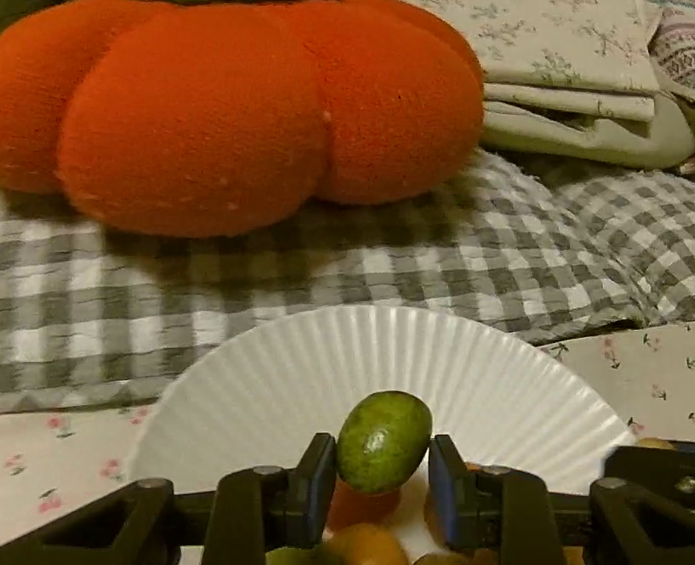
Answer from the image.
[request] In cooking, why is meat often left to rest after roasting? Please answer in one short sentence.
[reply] Resting helps the meat retain its juices when it is carved.
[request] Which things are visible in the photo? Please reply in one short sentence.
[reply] The photo shows a gripper, small green and orange fruit-like objects, a white fluted plate, an orange cushion, a checked quilt and floral fabrics.
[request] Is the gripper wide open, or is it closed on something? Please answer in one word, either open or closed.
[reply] Closed
[request] Please tell me the depth of the white fluted plate @ <320, 371> as seen from the camera. Give it in centimeters. Return JSON.
[reply] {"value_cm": 23.7}
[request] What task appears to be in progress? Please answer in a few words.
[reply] Handling small fruit at a plate
